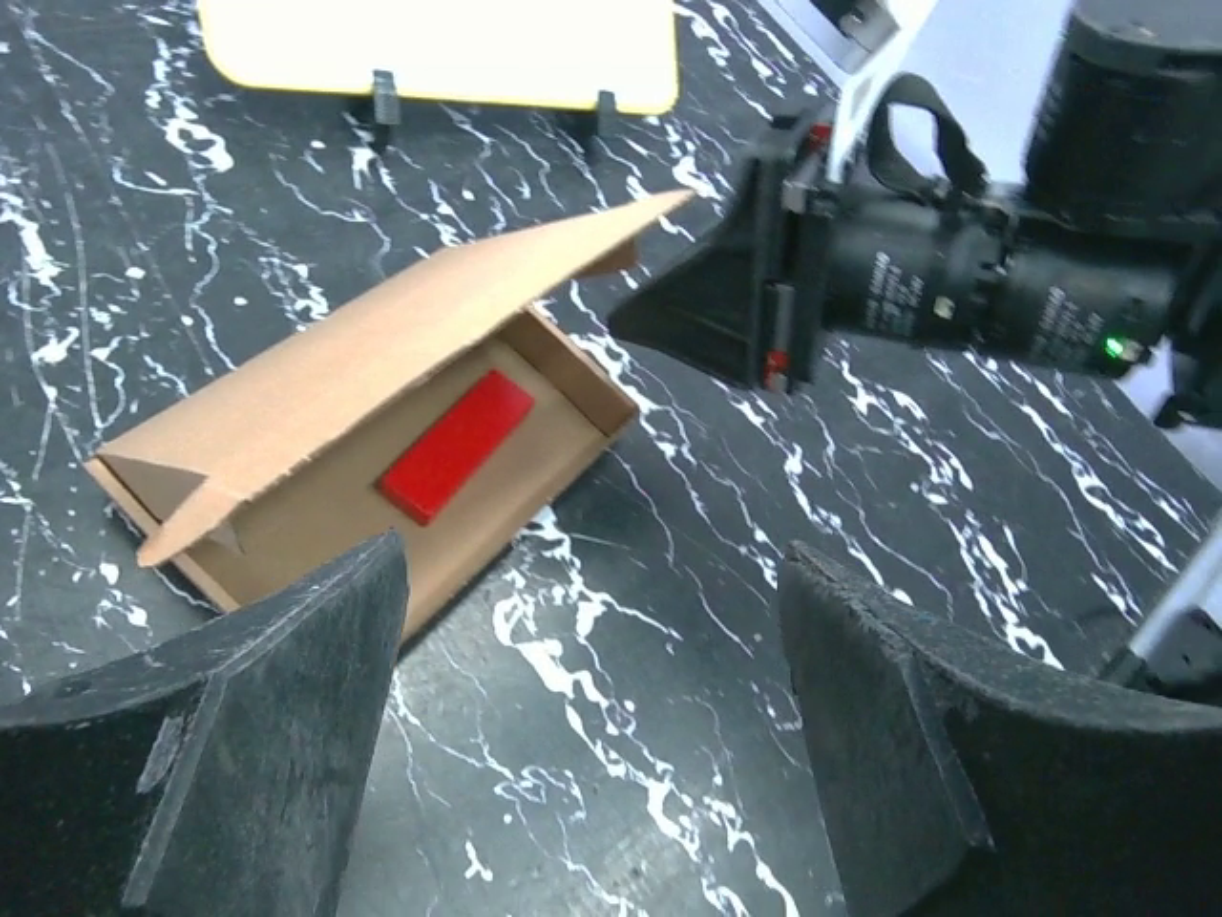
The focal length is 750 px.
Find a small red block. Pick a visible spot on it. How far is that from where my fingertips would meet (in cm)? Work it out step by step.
Where the fingertips would meet: pixel (588, 559), depth ≈ 14.9 cm
Small red block: pixel (440, 463), depth ≈ 35.0 cm
Ahead = object depth − fingertip depth = 35.0 − 14.9 = 20.1 cm
Right of the fingertips ≈ -7.1 cm
Down from the fingertips ≈ -1.9 cm
Distance = √(ahead² + right² + down²) = √(20.1² + (-7.1)² + (-1.9)²) = 21.4 cm
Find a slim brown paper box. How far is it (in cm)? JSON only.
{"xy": [243, 486], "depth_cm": 18.6}
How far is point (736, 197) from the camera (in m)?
0.272
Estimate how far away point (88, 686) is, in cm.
7.5
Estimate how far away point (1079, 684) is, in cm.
7.8
